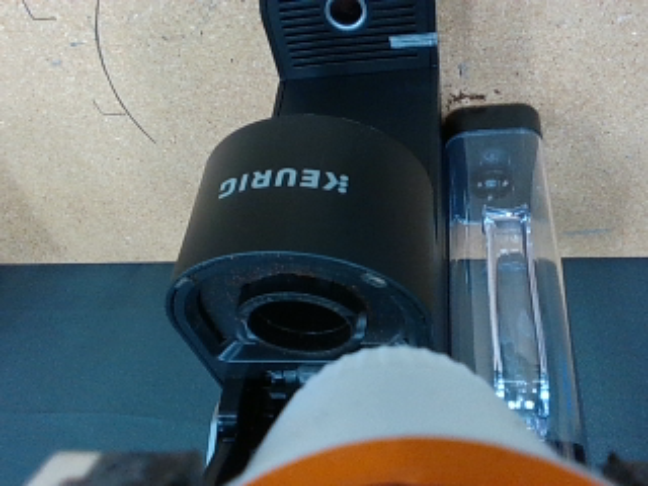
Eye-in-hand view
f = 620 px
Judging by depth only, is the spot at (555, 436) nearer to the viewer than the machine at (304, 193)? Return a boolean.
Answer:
False
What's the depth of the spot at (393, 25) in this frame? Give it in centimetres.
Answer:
42.6
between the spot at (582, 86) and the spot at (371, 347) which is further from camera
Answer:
spot at (582, 86)
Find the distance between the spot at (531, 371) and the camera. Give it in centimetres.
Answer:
32.8
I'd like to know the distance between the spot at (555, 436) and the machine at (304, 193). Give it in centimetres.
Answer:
20.6
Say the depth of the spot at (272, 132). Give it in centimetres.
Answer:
27.3
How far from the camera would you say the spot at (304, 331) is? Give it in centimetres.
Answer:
30.1
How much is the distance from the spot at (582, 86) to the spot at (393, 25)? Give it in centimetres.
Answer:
16.7
